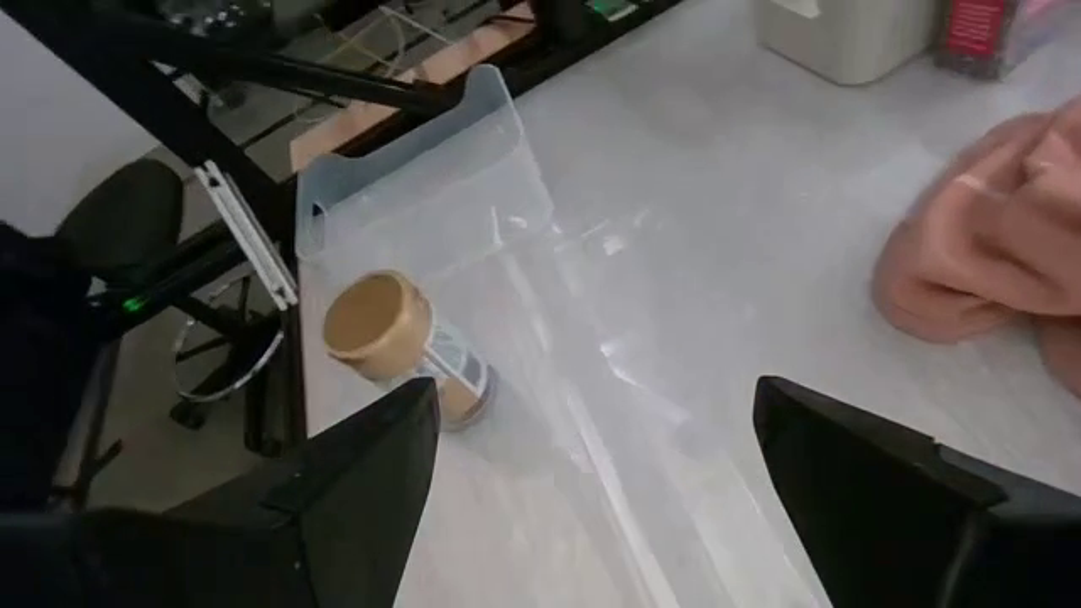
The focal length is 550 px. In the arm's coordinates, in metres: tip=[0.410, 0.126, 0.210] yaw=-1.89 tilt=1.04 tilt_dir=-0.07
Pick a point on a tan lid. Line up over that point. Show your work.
Tan lid: at (377, 323)
Spot straight below the gripper: (743, 579)
Error right in the image ≈ -0.153 m
Error up in the image ≈ 0.117 m
Image right, in the arm's axes = (cos(yaw), sin(yaw)) = (cos(-1.89), sin(-1.89)) = (-0.314, -0.949)
Image up, in the arm's axes = (-sin(yaw), cos(yaw)) = (0.949, -0.314)
Move = error right · image right + error up · image up = -0.153 · (-0.314, -0.949) + 0.117 · (0.949, -0.314) = (0.159, 0.108) m
New position = tip + move = (0.410, 0.126) + (0.159, 0.108) = (0.569, 0.234) m
Length of the move = √(0.159² + 0.108²) = 0.192 m
Already lined up (within 0.02 m)? 0.192 ≥ 0.02, so no
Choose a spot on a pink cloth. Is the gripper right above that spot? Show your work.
Pink cloth: at (977, 269)
Spot straight below the gripper: (743, 579)
Error right in the image ≈ 0.143 m
Error up in the image ≈ 0.126 m
Image right, in the arm's axes = (cos(yaw), sin(yaw)) = (cos(-1.89), sin(-1.89)) = (-0.314, -0.949)
Image up, in the arm's axes = (-sin(yaw), cos(yaw)) = (0.949, -0.314)
Move = error right · image right + error up · image up = 0.143 · (-0.314, -0.949) + 0.126 · (0.949, -0.314) = (0.075, -0.175) m
New position = tip + move = (0.410, 0.126) + (0.075, -0.175) = (0.485, -0.049) m
Length of the move = √(0.075² + (-0.175)²) = 0.190 m
Lined up (within 0.02 m)? 0.190 ≥ 0.02, so no
